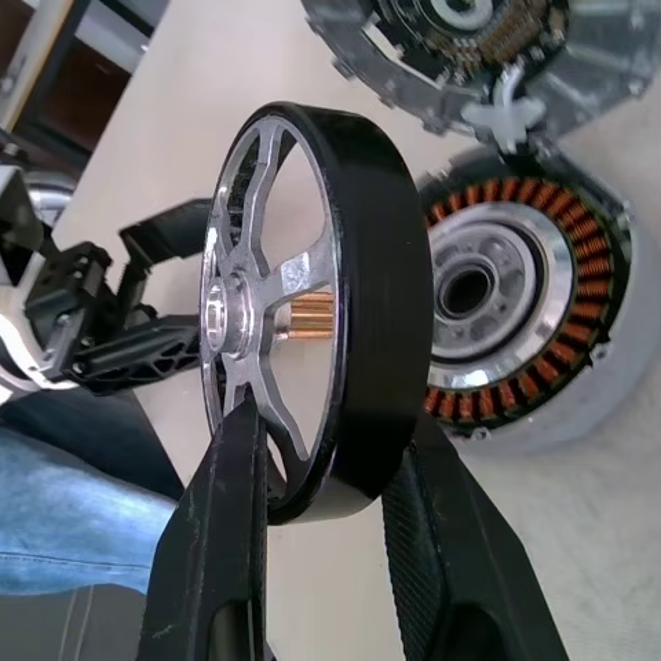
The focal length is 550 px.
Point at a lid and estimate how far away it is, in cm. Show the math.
Location: (510, 75)
Opposite edges: (346, 75), (654, 75)
Size in the image = 654 - 346 = 308 px
Actual size ≈ 7.6 cm
Distance from the camera = focal length * actual size / size in the image = 550 * 7.6 / 308 = 13.6 cm
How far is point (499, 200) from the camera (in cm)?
16.8
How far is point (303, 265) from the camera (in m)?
0.090
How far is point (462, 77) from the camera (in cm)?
14.3
